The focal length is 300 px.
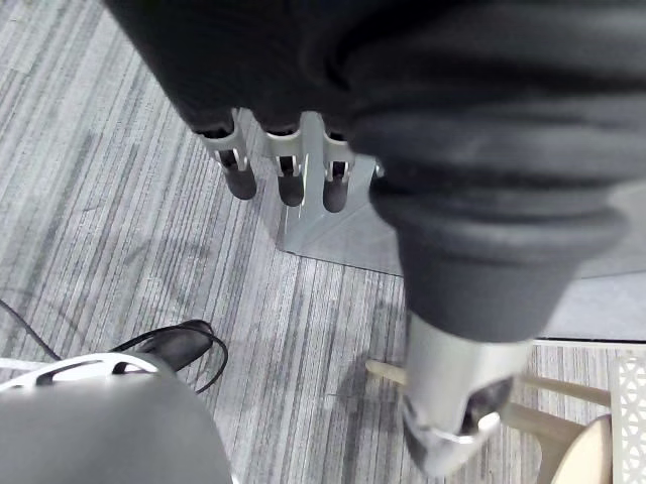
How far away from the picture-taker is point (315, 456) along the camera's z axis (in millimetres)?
598

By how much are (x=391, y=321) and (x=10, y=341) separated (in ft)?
2.23

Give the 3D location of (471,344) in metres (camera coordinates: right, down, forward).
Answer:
(0.030, 0.020, 0.065)

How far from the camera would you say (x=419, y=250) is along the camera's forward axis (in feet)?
0.20

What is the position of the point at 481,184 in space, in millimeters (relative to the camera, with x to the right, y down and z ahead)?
(25, -11, 50)

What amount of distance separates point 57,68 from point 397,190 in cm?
78.4

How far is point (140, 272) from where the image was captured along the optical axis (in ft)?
1.79

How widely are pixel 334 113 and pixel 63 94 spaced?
732 mm

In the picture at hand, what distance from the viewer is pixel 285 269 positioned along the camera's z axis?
2.110 ft

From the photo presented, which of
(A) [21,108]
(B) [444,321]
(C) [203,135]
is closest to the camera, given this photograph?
(B) [444,321]

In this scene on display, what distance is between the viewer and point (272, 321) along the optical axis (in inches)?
24.17

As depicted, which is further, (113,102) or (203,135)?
(113,102)

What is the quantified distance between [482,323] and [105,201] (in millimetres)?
657

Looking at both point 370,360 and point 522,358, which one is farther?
point 370,360

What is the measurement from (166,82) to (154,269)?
0.56 m

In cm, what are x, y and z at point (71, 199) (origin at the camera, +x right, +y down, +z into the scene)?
(-44.7, -8.9, 52.7)

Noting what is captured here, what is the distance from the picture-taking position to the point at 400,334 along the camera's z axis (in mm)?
718

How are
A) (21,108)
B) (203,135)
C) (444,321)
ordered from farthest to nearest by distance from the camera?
(21,108) > (203,135) > (444,321)

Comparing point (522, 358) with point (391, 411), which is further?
point (391, 411)

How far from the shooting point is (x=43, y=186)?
1.689ft

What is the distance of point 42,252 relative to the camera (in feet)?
1.63

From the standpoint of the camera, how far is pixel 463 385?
0.07 metres
